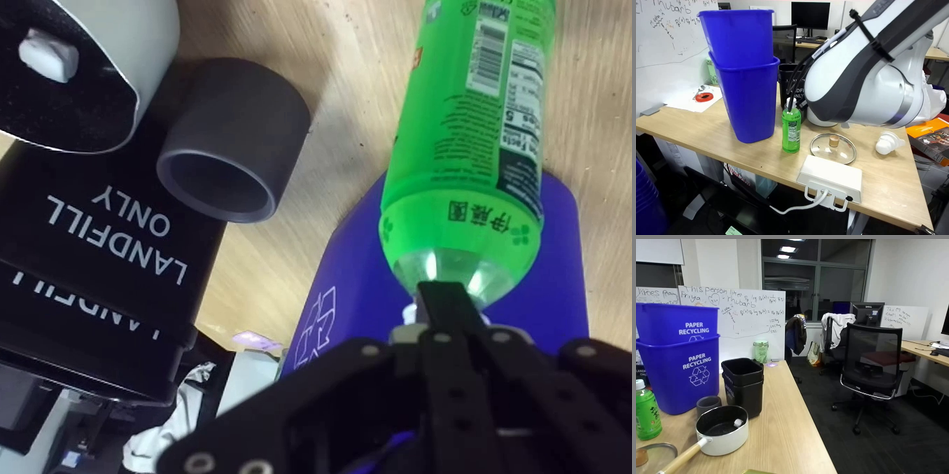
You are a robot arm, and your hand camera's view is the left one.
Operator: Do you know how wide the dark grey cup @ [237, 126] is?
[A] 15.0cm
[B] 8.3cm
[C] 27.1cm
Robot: [B]
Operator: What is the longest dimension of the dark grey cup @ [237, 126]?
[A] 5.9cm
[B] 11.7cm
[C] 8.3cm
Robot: [B]
